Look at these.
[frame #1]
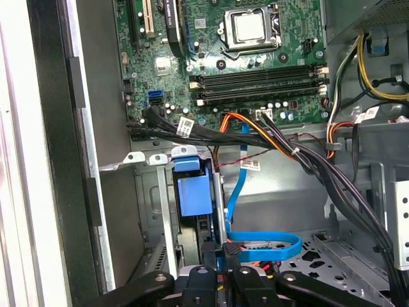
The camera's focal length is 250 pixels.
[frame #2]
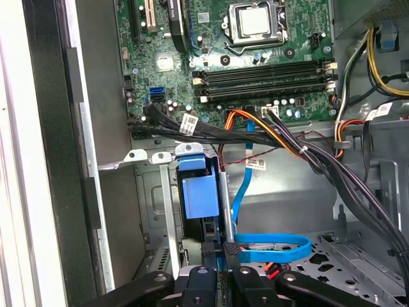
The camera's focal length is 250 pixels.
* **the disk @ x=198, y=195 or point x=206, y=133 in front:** disk @ x=198, y=195
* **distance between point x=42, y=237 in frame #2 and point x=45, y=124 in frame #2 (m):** 0.257
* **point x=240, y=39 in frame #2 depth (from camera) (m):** 0.288
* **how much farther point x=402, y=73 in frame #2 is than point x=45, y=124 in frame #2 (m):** 0.157
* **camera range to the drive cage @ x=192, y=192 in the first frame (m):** 0.172
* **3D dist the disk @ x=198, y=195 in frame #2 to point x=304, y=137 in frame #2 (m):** 0.196
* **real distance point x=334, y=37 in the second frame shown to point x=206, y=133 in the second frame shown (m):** 0.207
